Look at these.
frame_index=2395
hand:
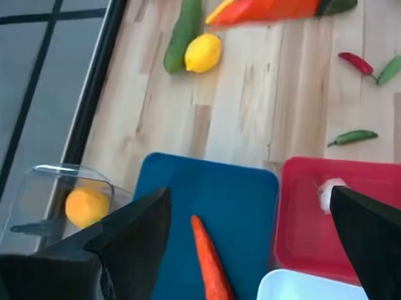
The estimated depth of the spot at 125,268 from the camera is seven centimetres.
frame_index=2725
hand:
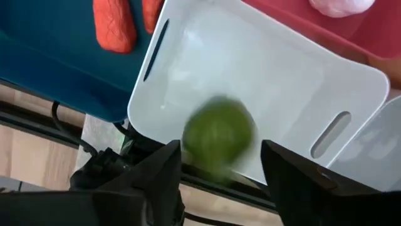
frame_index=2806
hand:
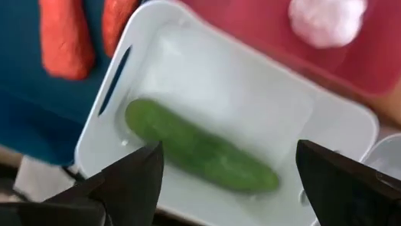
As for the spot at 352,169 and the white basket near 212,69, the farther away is the white basket near 212,69.
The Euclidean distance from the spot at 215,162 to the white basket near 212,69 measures nine centimetres.
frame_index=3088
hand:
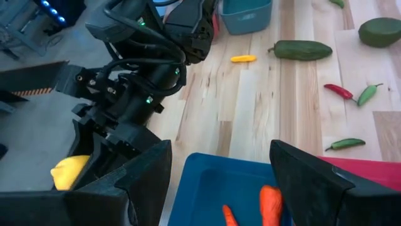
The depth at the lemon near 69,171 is twenty-two centimetres.
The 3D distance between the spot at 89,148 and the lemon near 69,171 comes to four centimetres.
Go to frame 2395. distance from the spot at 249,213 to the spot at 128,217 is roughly thirty-two centimetres
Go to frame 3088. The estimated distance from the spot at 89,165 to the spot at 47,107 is two hundred fifty-six centimetres.
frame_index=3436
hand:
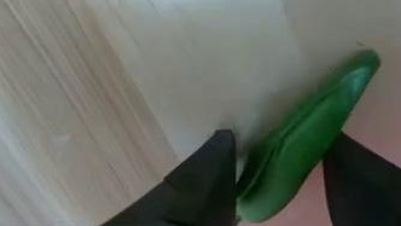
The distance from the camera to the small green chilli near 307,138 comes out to nine centimetres.
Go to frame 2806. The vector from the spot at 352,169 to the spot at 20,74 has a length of twenty-seven centimetres.
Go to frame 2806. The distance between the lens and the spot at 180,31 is twenty-three centimetres.
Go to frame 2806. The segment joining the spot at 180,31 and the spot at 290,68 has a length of ten centimetres.
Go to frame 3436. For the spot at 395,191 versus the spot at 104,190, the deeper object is the spot at 104,190.
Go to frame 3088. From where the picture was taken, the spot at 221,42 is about sixty centimetres away.
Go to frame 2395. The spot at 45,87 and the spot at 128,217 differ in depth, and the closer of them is the spot at 128,217.
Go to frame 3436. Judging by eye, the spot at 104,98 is ten centimetres from the camera.
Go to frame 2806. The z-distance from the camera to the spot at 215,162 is twenty-two centimetres.
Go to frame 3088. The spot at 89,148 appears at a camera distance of twenty-six centimetres.
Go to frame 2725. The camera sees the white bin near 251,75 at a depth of twenty-four centimetres.
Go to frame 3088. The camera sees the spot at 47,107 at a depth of two hundred twenty-one centimetres.
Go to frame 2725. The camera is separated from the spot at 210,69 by twenty-four centimetres.
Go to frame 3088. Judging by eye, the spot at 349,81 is forty-two centimetres from the camera.
